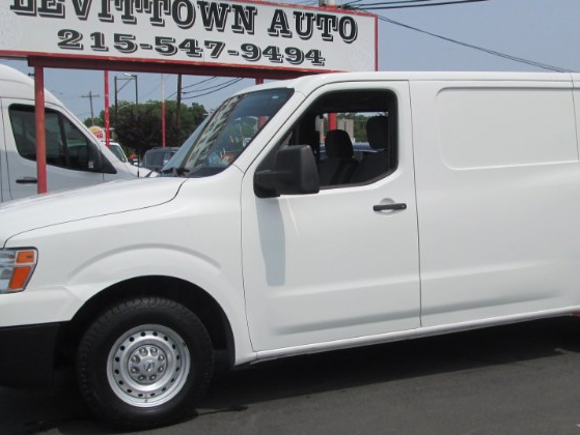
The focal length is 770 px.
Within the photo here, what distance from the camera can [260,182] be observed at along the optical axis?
4.57 metres

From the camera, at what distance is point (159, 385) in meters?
4.49

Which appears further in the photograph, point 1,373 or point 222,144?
point 222,144

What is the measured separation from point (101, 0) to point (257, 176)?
5.12 metres

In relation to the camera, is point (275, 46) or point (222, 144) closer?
point (222, 144)

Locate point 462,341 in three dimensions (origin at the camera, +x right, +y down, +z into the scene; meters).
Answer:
(1.43, 1.03, 6.29)

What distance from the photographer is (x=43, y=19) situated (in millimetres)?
8527

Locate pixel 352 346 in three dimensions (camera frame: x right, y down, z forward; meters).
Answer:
(0.40, 0.83, 4.90)

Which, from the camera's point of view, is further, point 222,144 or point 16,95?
point 16,95

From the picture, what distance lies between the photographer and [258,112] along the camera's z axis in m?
5.08

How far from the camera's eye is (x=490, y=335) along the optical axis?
6463 mm

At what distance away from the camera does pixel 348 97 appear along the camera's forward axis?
5.14 m

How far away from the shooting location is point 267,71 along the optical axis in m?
9.89

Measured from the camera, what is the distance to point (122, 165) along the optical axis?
9.83 meters

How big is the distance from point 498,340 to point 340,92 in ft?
8.68

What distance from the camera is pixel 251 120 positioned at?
16.6 ft

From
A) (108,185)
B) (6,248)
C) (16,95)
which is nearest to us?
(6,248)

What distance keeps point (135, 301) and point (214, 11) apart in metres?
5.78

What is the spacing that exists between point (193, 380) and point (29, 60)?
5.53 m

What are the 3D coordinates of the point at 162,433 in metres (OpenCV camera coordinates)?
(-0.73, 1.25, 4.45)

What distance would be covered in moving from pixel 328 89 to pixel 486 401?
2224 mm

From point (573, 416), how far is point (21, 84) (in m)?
7.27

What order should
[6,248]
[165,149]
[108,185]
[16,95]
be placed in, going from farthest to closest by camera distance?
[165,149] > [16,95] > [108,185] > [6,248]
